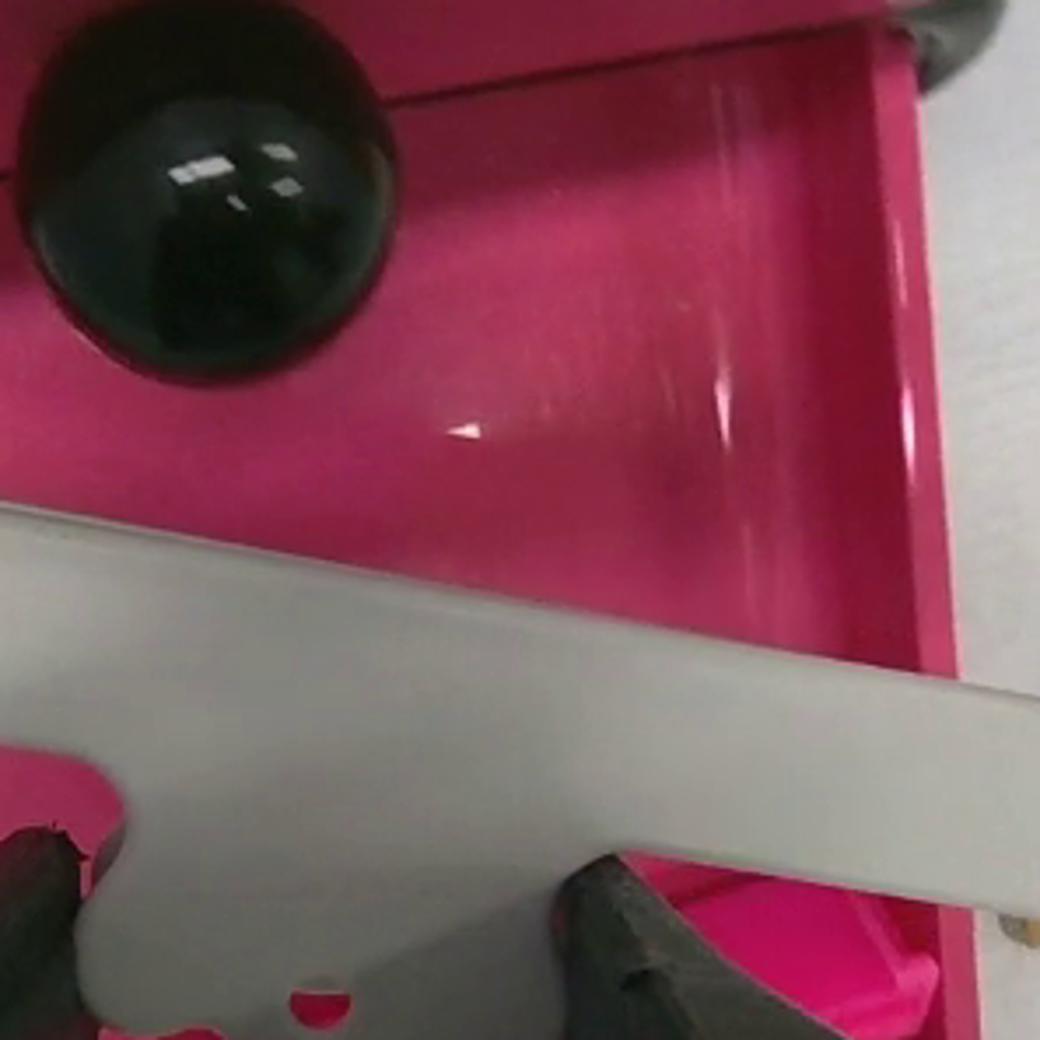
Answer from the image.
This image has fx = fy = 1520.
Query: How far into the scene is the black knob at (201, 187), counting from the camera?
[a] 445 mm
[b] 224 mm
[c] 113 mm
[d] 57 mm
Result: [c]
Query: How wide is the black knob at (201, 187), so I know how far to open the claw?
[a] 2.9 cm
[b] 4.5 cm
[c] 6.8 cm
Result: [a]
